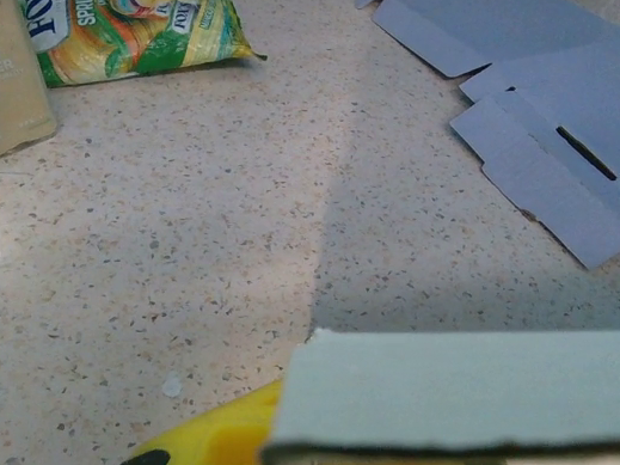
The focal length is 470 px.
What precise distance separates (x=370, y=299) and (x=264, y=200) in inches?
3.08

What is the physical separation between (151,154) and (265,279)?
0.103m

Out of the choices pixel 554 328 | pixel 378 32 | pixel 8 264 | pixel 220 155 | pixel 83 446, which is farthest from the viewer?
pixel 378 32

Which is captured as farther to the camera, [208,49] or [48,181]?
[208,49]

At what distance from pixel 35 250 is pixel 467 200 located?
23.0 cm

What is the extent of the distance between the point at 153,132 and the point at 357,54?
0.178 metres

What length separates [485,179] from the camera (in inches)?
11.40

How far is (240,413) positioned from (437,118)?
11.40 inches

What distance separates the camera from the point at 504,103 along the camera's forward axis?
30.7cm

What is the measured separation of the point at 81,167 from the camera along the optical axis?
246 mm

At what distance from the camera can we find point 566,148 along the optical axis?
0.294 metres

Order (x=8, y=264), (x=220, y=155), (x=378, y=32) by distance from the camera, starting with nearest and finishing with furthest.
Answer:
1. (x=8, y=264)
2. (x=220, y=155)
3. (x=378, y=32)

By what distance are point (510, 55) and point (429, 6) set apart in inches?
3.66

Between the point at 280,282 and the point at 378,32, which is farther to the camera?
the point at 378,32

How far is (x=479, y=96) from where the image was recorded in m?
0.328

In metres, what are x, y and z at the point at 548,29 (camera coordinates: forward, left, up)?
(0.408, -0.211, 0.179)

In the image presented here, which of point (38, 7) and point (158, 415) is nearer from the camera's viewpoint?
point (158, 415)

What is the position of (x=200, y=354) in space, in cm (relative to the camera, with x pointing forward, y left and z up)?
(19.1, 4.5, -5.0)

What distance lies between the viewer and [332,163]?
27.8 cm

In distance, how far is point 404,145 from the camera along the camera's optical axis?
299mm

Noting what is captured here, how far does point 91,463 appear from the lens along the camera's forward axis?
160 mm

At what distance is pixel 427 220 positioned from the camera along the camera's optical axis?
260 millimetres

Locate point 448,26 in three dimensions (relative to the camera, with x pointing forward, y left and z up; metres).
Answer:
(0.377, -0.113, 0.167)
